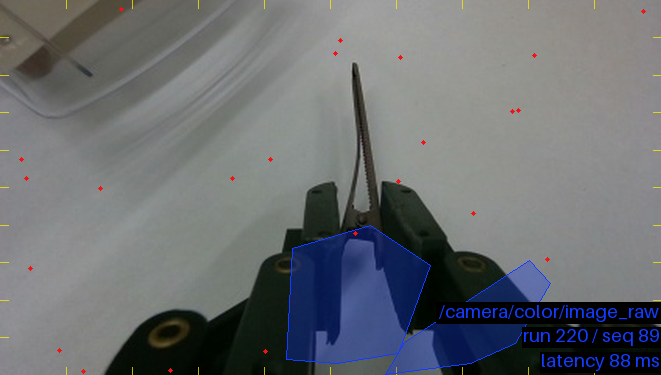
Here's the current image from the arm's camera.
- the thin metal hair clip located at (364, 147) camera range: 0.131 meters
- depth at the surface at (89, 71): 0.158 meters
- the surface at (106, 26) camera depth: 0.168 meters
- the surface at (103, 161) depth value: 0.139 meters
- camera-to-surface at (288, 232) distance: 0.091 meters
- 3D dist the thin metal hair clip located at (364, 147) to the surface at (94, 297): 0.110 meters
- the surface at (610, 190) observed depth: 0.137 meters
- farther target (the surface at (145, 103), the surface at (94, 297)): the surface at (145, 103)
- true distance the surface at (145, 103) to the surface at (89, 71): 0.035 meters
